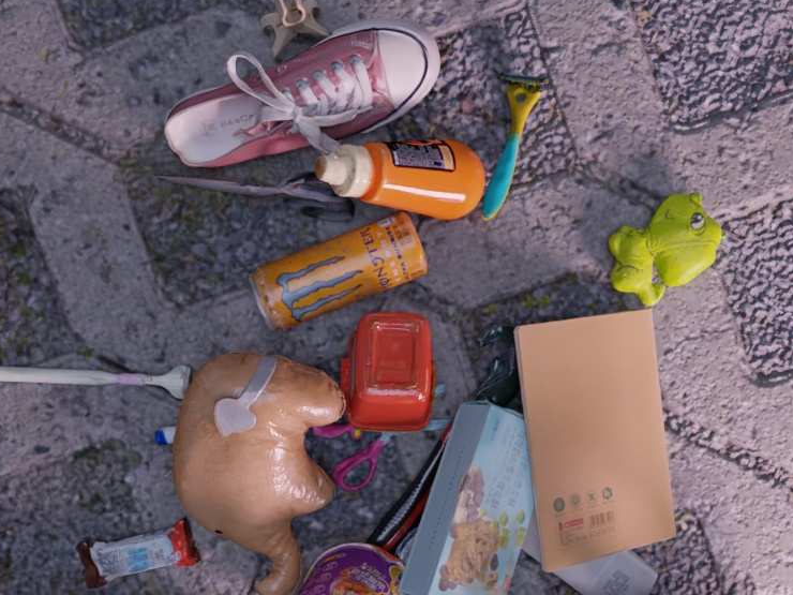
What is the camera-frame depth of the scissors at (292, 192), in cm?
84.9
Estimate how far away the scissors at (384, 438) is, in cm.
86.7
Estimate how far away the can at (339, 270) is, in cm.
83.7
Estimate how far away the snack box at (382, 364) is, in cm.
82.0
